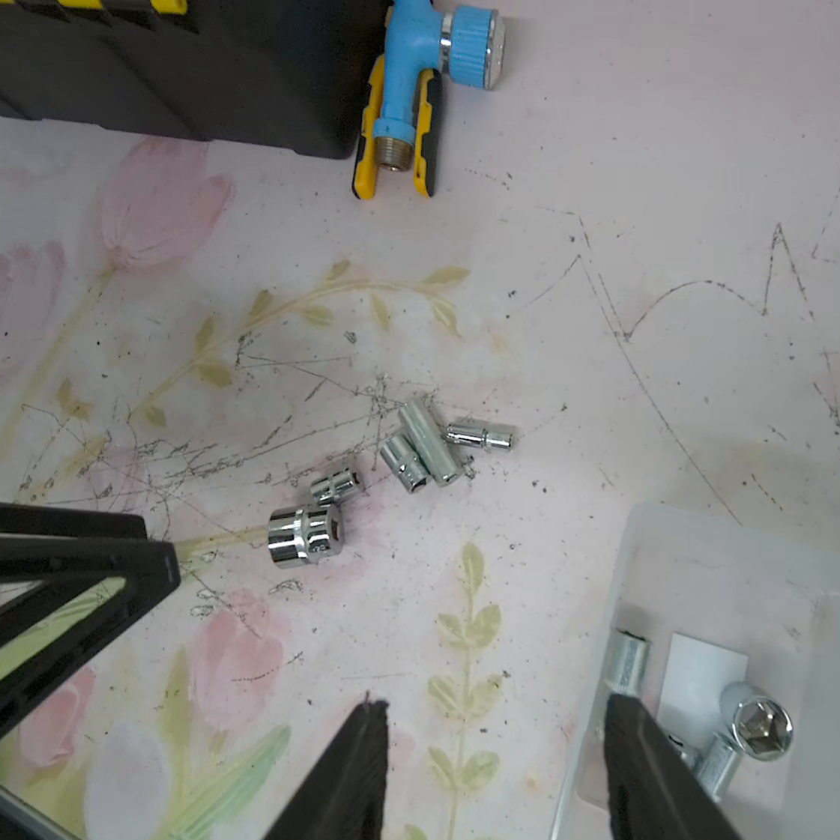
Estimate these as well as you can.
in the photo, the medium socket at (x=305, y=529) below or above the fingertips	above
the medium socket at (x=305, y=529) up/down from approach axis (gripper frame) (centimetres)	down by 7.5
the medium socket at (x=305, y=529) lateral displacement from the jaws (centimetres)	left by 10.2
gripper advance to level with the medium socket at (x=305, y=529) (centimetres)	16.1
